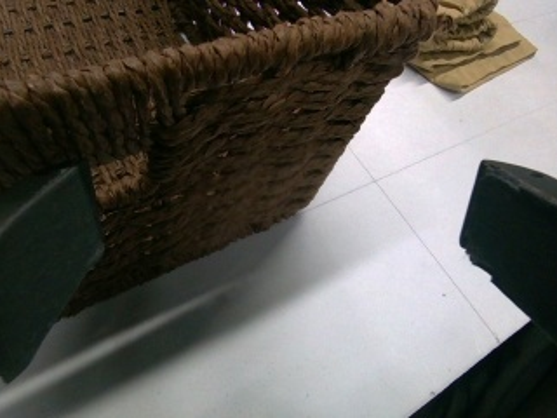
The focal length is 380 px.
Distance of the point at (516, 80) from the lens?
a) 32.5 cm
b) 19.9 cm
a
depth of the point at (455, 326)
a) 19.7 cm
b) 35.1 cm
a
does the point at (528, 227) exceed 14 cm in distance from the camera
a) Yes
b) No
b
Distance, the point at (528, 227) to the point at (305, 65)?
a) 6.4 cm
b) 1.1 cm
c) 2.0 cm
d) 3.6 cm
a
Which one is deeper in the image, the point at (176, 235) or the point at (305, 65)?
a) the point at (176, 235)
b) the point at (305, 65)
a
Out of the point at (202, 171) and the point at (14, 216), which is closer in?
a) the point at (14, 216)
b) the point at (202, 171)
a
